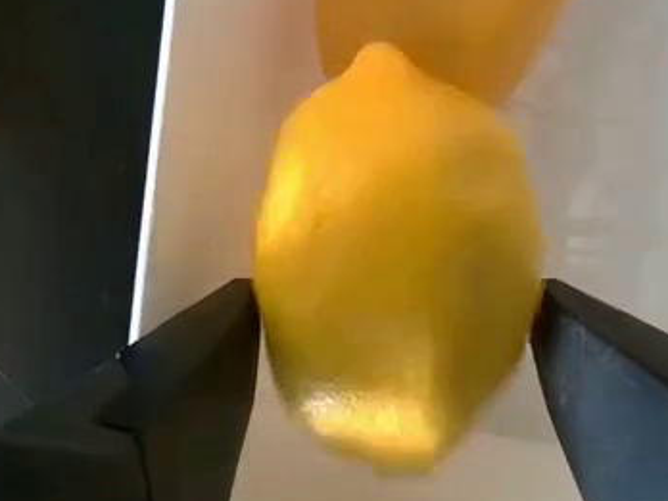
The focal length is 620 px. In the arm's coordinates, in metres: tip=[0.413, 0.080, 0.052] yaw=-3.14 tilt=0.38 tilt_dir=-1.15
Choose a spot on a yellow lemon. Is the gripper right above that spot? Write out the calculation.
Yellow lemon: at (396, 285)
Going straight down, the gripper lands at: (403, 311)
Offset right in the image ≈ 0.000 m
Offset up in the image ≈ 0.008 m
Image right, in the arm's axes = (cos(yaw), sin(yaw)) = (cos(-3.14), sin(-3.14)) = (-1.000, -0.002)
Image up, in the arm's axes = (-sin(yaw), cos(yaw)) = (0.002, -1.000)
Move = offset right × image right + offset up × image up = 0.000 × (-1.000, -0.002) + 0.008 × (0.002, -1.000) = (0.000, -0.008) m
Target = tip + move = (0.413, 0.080) + (0.000, -0.008) = (0.413, 0.072) m
Length of the move = √(0.000² + (-0.008)²) = 0.008 m
Lined up (within 0.02 m)? 0.008 < 0.02, so yes
